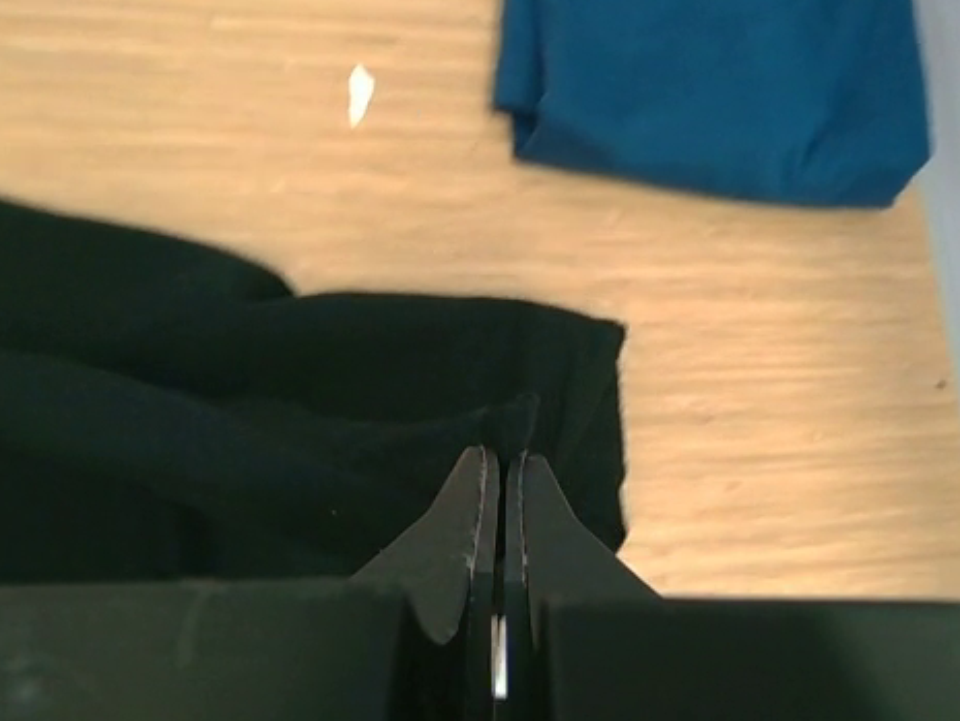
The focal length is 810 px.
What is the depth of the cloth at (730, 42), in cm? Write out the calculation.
True size: about 21.6 cm
Edges: (502, 42), (915, 42)
Size in pixels = 915 - 502 = 413 px
Distance from the camera = focal length * true size / size in pixels = 810 * 21.6 / 413 = 42.4 cm
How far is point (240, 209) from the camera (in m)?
0.357
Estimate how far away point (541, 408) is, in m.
0.361
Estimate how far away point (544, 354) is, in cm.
36.7
